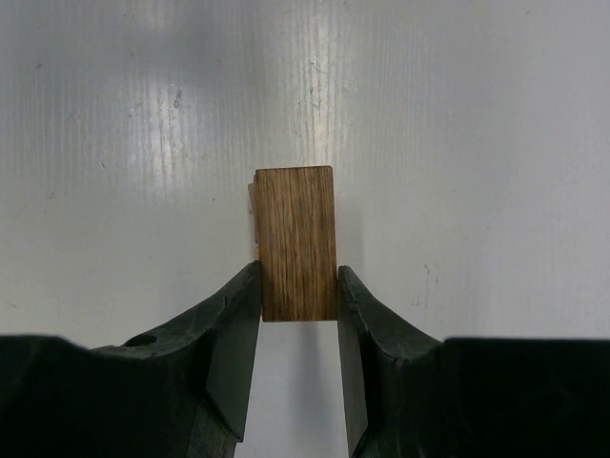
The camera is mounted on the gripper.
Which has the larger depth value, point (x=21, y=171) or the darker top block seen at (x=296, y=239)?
point (x=21, y=171)

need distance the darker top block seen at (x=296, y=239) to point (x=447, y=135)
13.5 centimetres

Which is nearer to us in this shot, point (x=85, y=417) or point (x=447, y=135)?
point (x=85, y=417)

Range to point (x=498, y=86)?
22.7 centimetres

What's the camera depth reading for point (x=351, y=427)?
9.3 centimetres

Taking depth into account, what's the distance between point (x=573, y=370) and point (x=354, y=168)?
19.6 centimetres

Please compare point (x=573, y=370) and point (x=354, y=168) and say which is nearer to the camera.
point (x=573, y=370)

